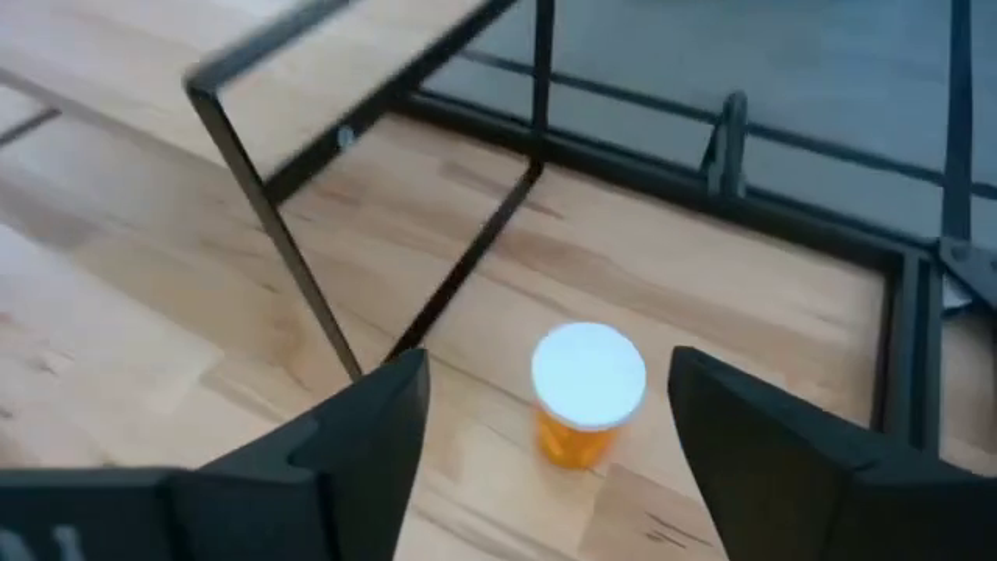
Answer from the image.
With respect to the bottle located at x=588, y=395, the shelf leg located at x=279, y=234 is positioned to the left in the frame.
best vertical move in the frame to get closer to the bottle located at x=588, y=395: down
